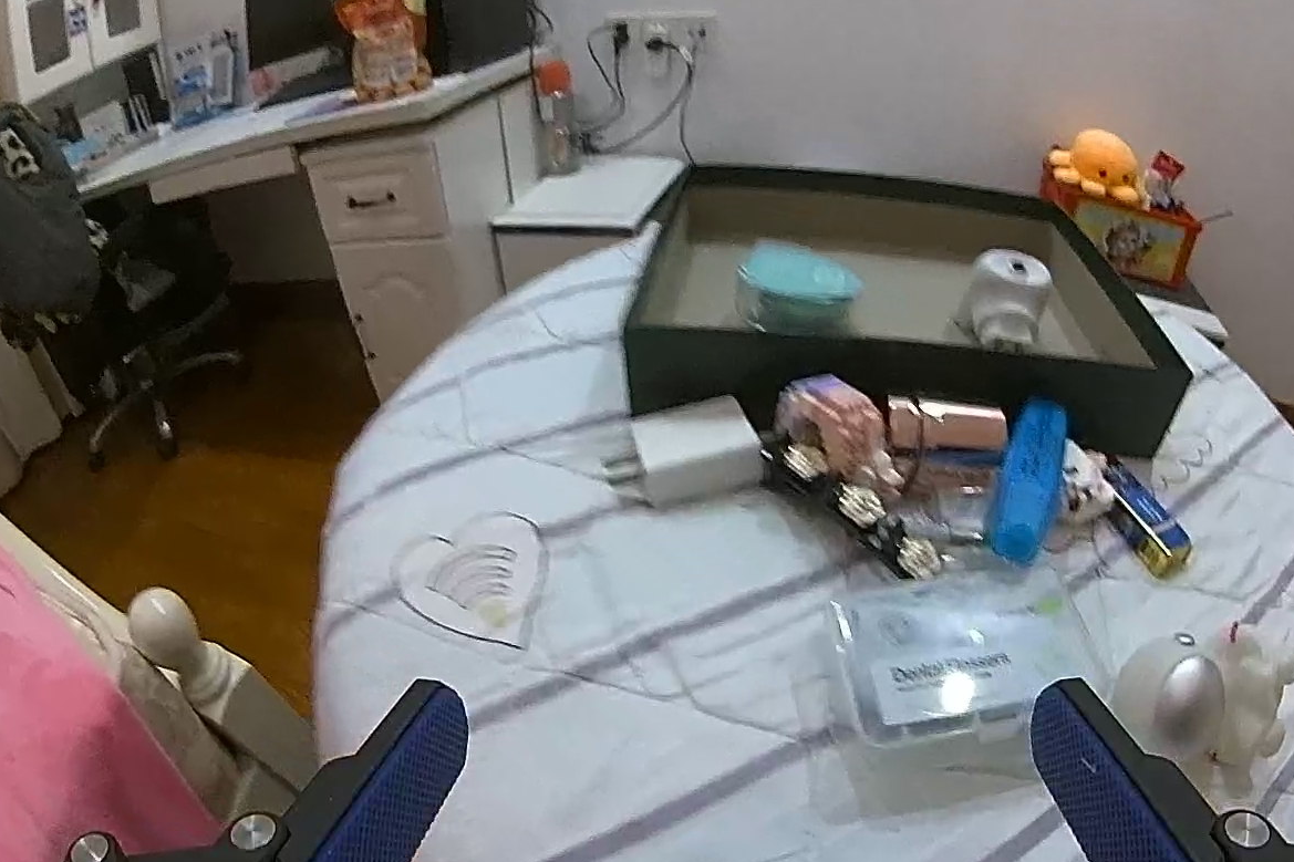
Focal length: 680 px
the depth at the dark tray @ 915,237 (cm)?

Approximately 47.2 cm.

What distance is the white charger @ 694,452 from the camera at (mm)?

Approximately 280 mm.

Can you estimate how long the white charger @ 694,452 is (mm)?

Approximately 69 mm.

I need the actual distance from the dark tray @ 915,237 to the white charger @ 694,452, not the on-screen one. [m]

Approximately 0.297 m.

